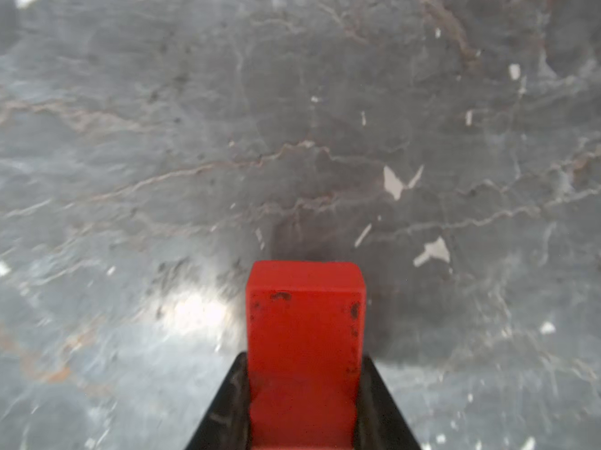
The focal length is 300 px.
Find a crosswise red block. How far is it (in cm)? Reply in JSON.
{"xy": [305, 298], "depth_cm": 7.7}
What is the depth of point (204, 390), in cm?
10.9
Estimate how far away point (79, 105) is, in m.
0.089
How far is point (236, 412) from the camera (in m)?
0.072
